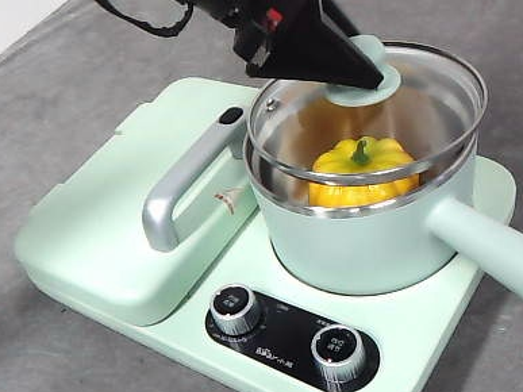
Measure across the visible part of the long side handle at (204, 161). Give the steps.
Actual size ≈ 12.9 cm
Opposite edges: (148, 239), (242, 109)
Size in pixels = sqrt((242 - 148)^2 + (239 - 109)^2) = 160 px
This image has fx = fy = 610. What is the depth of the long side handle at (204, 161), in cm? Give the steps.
Depth = focal length * actual size / size in pixels = 610 * 12.9 / 160 = 49.2 cm
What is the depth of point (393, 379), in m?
0.383
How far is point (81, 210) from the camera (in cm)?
51.2
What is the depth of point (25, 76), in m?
0.880
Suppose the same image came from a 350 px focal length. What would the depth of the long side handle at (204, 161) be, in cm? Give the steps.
Depth = focal length * actual size / size in pixels = 350 * 12.9 / 160 = 28.2 cm
